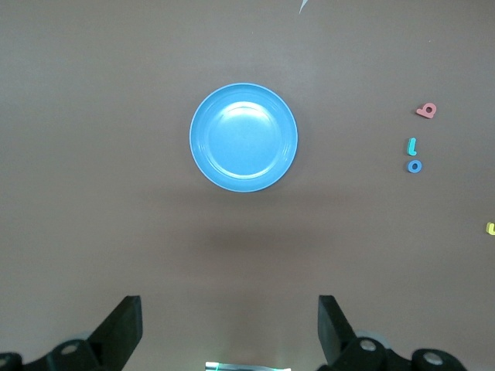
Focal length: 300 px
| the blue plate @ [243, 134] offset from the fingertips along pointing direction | 16.2 inches. |
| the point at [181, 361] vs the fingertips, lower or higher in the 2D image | Lower. |
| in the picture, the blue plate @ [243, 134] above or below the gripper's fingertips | Above. |
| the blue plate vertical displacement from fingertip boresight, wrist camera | 5.0 inches up. |
